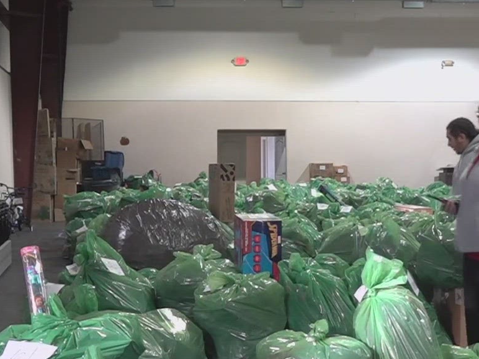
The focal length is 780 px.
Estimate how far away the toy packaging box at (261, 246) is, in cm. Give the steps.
Edge pixels: (258, 213), (258, 273)
Real span ≈ 31.0 cm
Span in the image = 273 - 213 = 60 px
Distance from the camera = focal length · real span / span in the image = 780 · 31.0 / 60 = 403.0 cm
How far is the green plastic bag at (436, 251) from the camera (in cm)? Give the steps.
Edge pixels: (438, 212), (442, 290)
Real span ≈ 40.9 cm
Span in the image = √((442 - 438)² + (290 - 212)²) = 78 px
Distance from the camera = focal length · real span / span in the image = 780 · 40.9 / 78 = 409.0 cm
